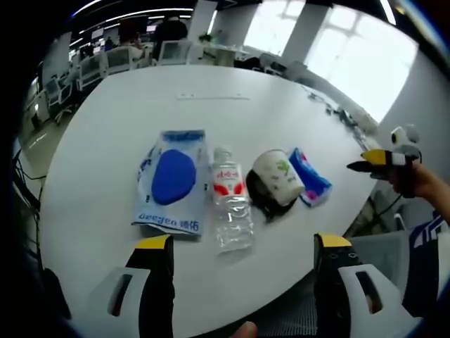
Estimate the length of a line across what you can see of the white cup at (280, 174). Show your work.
Actual size ≈ 5.3 cm
Edge pixels: (266, 185), (292, 166)
Apparent size = √((292 − 266)² + (185 − 166)²) = 32 px
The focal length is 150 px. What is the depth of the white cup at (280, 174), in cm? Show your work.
Depth = focal length × actual size / apparent size = 150 × 5.3 / 32 = 24.8 cm
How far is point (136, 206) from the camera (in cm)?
18.8
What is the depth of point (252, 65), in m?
2.11
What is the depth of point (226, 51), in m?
2.45
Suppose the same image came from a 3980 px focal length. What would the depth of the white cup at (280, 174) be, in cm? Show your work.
Depth = focal length × actual size / apparent size = 3980 × 5.3 / 32 = 659.2 cm
